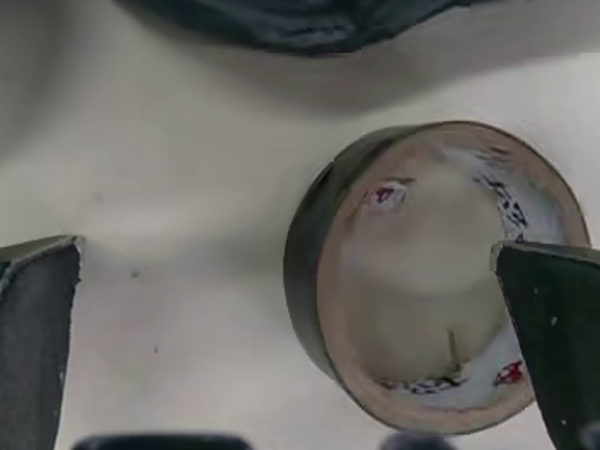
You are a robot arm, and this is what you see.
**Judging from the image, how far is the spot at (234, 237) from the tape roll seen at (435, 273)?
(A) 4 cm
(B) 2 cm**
(A) 4 cm

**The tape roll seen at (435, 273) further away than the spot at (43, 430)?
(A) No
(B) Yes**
(B) Yes

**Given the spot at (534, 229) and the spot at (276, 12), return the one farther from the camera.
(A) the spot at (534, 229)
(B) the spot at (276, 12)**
(A) the spot at (534, 229)

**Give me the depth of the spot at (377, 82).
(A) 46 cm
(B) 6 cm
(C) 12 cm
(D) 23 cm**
(C) 12 cm

